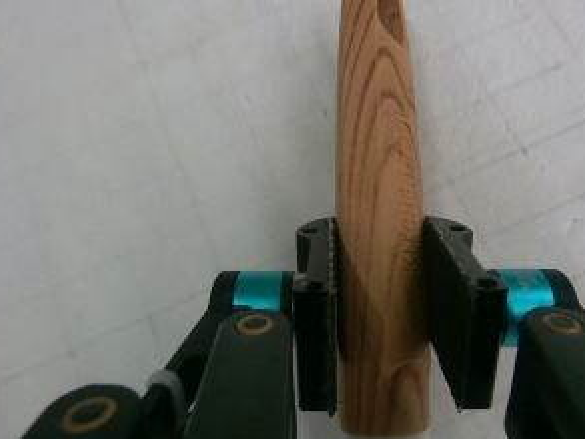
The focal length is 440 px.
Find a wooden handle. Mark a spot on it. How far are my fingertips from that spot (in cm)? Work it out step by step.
Where the fingertips would meet: pixel (370, 263), depth ≈ 11.2 cm
Wooden handle: pixel (380, 194), depth ≈ 9.3 cm
Ahead = object depth - fingertip depth = 9.3 - 11.2 = -1.9 cm
Right of the fingertips ≈ 0.1 cm
Down from the fingertips ≈ -1.6 cm
Straight-line distance = √(ahead² + right² + down²) = √((-1.9)² + 0.1² + (-1.6)²) = 2.5 cm
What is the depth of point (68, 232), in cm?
13.2
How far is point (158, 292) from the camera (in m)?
0.126
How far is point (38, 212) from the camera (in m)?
0.134
